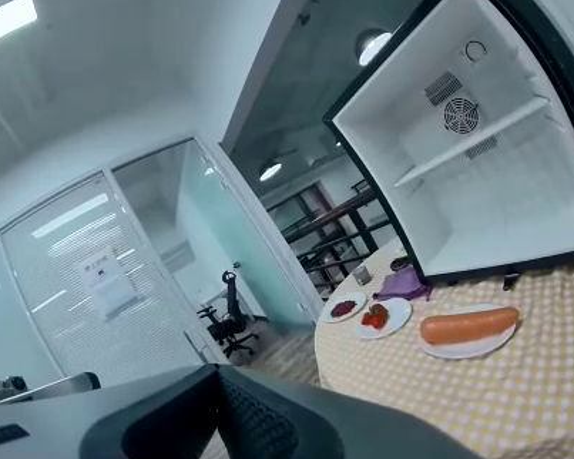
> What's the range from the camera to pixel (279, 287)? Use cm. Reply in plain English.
The z-distance from the camera to pixel (279, 287) is 209.4 cm.
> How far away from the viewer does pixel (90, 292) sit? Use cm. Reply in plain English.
Seen from the camera, pixel (90, 292) lies at a depth of 106.2 cm.
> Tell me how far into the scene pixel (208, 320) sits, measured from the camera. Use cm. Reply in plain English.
The depth of pixel (208, 320) is 248.3 cm.
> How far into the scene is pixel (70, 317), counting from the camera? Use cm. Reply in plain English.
Pixel (70, 317) appears at a camera distance of 92.2 cm.
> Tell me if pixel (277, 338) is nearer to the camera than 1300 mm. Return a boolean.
False
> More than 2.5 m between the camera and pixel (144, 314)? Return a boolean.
False
